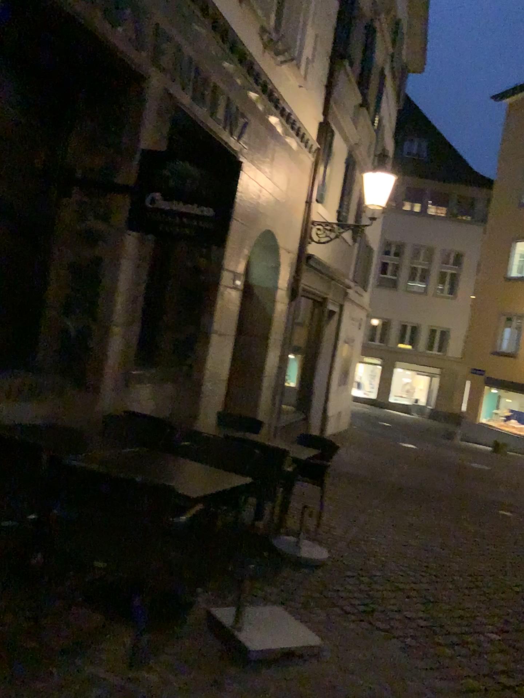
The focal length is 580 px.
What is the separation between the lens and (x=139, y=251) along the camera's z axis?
4660 millimetres

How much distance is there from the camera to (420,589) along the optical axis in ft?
13.0

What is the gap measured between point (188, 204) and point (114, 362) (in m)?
1.36

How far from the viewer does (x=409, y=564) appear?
4.48m

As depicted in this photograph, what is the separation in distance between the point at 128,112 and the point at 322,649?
12.5 feet

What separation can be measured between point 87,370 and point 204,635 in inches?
91.0

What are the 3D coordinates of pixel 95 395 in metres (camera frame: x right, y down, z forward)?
(-1.26, 0.41, 4.39)

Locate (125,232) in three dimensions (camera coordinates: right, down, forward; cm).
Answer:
(-105, -85, 446)

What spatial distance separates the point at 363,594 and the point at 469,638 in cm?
68

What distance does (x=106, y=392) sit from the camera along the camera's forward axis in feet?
14.6

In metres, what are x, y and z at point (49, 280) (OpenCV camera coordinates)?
(-1.62, -0.46, 4.42)

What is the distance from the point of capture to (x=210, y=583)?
3445 millimetres

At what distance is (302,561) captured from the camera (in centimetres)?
415

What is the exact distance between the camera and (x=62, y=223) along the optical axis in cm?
443

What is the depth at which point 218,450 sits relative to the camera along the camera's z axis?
420 centimetres

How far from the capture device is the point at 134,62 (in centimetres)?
407
